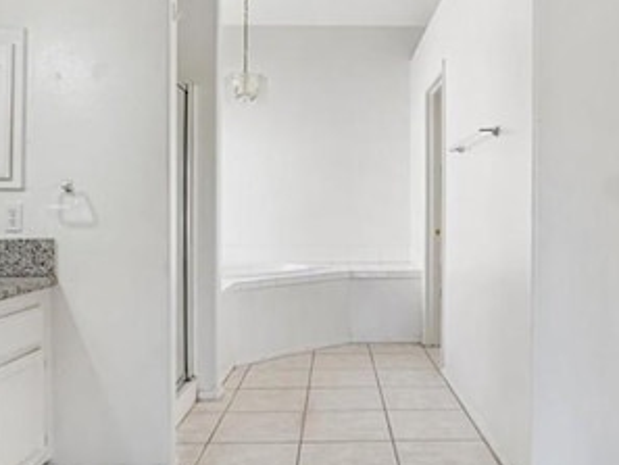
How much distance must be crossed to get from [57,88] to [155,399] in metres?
1.30

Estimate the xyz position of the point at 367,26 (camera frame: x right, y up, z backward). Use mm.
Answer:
(535, 1816, -5900)

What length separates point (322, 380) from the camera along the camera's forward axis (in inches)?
167

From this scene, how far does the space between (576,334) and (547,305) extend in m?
0.15

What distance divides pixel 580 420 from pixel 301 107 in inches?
166

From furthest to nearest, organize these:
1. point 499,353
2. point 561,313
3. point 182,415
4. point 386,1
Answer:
point 386,1
point 182,415
point 499,353
point 561,313

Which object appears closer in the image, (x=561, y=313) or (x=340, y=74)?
(x=561, y=313)

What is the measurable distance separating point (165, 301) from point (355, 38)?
395 cm

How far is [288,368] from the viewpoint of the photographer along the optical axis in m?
4.63

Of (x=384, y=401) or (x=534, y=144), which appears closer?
(x=534, y=144)

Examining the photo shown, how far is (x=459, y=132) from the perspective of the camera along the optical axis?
12.5 ft

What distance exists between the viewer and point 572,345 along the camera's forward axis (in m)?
2.30

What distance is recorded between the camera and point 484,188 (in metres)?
3.15

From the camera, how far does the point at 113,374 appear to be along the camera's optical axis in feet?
8.82

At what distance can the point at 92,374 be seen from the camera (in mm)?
2691

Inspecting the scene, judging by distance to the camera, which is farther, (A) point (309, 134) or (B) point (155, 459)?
(A) point (309, 134)

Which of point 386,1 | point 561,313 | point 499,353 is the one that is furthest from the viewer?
point 386,1

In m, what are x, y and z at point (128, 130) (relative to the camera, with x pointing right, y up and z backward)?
(-0.71, 0.40, -2.70)

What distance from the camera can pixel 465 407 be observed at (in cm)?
348

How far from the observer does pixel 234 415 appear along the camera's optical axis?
350 centimetres

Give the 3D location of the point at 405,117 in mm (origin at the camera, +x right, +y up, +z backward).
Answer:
(880, 1026, -5934)

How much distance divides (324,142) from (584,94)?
373cm

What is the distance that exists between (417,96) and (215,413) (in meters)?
3.24
